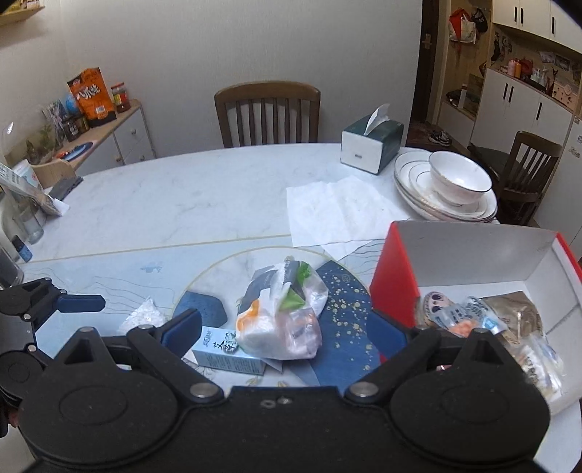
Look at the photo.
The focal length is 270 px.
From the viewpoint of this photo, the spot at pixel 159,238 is 0.39 metres away.
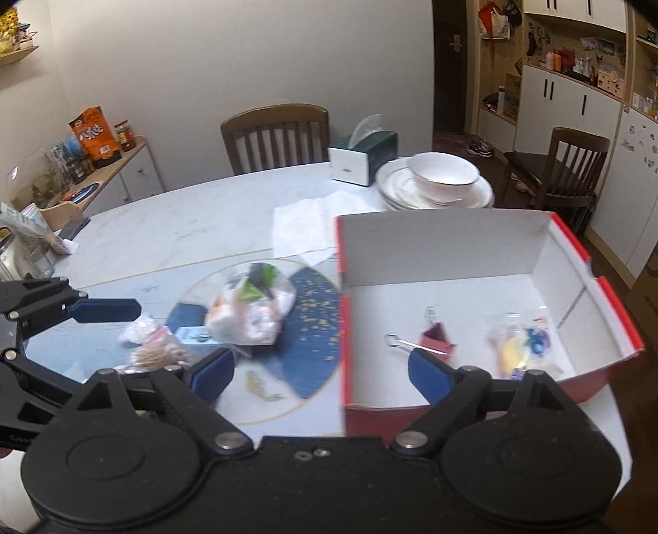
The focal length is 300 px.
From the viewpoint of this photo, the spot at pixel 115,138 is 0.98 metres away.
